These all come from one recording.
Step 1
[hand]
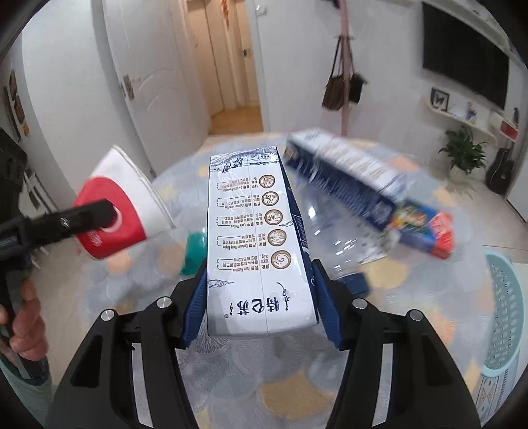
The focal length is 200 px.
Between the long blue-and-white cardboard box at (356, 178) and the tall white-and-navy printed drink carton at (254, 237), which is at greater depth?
long blue-and-white cardboard box

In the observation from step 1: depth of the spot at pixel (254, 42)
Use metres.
1.202

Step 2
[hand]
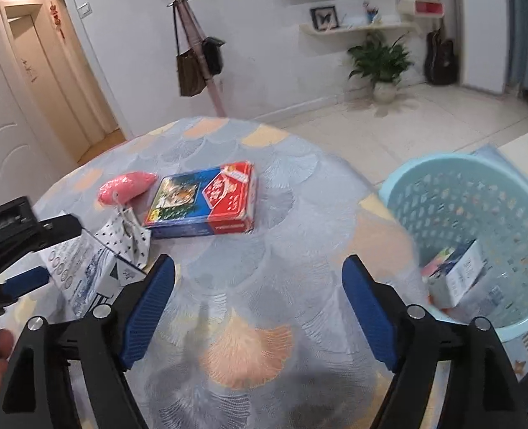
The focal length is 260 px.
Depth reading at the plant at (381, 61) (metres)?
1.392

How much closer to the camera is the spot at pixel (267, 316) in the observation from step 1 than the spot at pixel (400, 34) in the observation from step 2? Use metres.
1.377

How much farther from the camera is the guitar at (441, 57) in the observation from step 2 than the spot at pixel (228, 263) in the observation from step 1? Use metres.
1.447

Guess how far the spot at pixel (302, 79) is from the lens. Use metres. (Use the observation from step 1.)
1.339

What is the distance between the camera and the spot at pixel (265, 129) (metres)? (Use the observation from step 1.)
1.799

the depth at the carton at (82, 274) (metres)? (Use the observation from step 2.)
0.146

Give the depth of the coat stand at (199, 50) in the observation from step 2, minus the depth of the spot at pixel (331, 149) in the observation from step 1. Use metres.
0.943

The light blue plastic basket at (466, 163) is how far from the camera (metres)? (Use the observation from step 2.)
0.284

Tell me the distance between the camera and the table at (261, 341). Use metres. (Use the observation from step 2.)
0.132

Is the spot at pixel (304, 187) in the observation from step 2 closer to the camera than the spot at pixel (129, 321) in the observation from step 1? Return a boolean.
false

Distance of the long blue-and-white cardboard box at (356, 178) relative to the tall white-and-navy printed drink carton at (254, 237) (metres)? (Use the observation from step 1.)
0.106

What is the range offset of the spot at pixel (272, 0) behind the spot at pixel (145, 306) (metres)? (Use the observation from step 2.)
1.114

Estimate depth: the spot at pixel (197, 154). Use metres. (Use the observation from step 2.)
0.275

